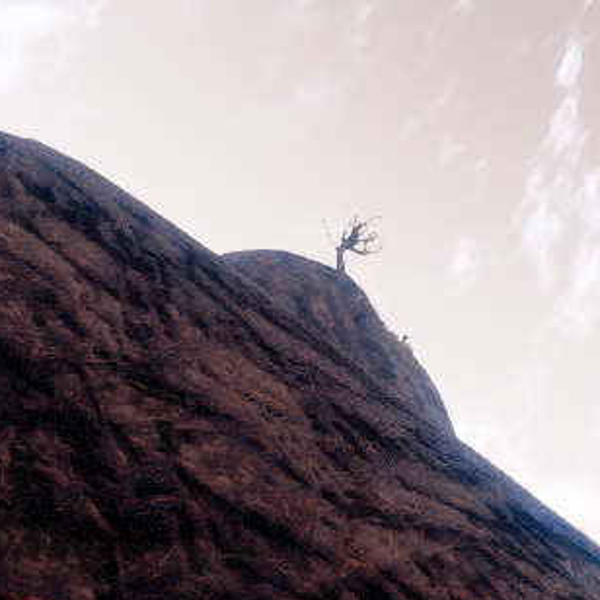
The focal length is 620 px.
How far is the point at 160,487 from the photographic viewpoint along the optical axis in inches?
232

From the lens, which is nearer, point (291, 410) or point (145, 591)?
point (145, 591)

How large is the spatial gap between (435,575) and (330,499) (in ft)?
4.64

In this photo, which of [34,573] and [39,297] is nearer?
[34,573]

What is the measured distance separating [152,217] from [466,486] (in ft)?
27.9

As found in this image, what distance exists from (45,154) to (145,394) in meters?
7.12

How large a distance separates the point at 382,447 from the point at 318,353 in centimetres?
310

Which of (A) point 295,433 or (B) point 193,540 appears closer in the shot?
(B) point 193,540

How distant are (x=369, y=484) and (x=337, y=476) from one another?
16.8 inches

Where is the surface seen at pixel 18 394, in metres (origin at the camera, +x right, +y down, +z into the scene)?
(-2.41, 0.88, 6.17)

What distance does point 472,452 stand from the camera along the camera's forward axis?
36.4 ft

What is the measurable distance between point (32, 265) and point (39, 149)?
5310 mm

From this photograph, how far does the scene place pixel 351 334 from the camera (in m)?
25.2

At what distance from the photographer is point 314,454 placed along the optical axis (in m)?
7.74

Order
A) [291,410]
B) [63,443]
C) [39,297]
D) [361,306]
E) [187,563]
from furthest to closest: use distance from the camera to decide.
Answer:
1. [361,306]
2. [291,410]
3. [39,297]
4. [63,443]
5. [187,563]

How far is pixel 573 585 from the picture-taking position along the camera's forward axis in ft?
23.5

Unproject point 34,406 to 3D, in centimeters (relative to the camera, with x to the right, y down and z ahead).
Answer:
(-227, 98, 613)

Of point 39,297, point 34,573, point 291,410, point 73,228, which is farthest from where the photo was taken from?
point 73,228

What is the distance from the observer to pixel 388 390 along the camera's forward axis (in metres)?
12.3

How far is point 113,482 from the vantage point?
569cm

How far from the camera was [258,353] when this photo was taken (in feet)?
32.3

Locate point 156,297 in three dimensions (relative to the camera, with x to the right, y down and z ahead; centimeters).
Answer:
(-194, 0, 963)

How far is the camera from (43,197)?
10.4m
